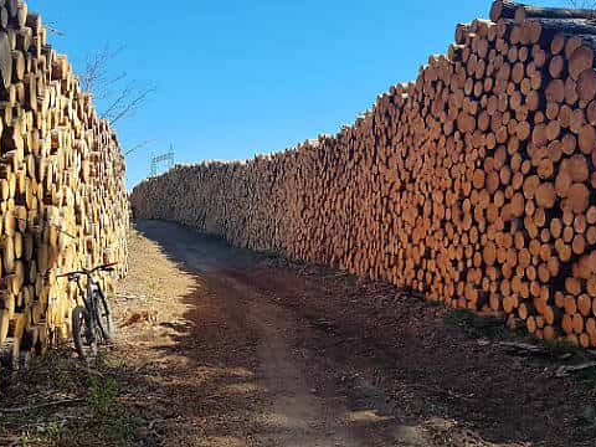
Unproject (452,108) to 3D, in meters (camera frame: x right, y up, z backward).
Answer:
(2.24, 1.67, -9.02)

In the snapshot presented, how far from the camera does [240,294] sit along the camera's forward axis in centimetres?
1178

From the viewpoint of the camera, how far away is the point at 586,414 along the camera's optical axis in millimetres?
5226

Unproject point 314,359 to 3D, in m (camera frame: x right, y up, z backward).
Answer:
(0.20, -1.58, -7.27)

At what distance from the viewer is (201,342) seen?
8077mm

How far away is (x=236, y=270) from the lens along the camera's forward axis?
1616 centimetres

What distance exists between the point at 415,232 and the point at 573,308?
381 centimetres

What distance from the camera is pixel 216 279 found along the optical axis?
14014 millimetres

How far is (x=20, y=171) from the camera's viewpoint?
586 centimetres

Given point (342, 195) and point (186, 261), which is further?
point (186, 261)

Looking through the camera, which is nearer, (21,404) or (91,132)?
(21,404)

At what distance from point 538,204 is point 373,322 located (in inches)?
122

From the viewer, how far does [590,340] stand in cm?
629

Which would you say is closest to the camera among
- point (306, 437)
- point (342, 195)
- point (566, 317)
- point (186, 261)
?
point (306, 437)

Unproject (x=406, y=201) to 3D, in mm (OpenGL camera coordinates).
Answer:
(1835, 367, -10524)

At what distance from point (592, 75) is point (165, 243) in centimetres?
1844

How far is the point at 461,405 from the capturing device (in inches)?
227

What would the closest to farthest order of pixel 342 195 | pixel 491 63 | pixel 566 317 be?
pixel 566 317 < pixel 491 63 < pixel 342 195

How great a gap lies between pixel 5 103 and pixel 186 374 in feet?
10.3

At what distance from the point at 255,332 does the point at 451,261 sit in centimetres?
298

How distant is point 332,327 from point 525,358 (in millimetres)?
3026

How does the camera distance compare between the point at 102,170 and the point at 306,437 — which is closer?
the point at 306,437

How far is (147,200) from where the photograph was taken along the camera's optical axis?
124 ft
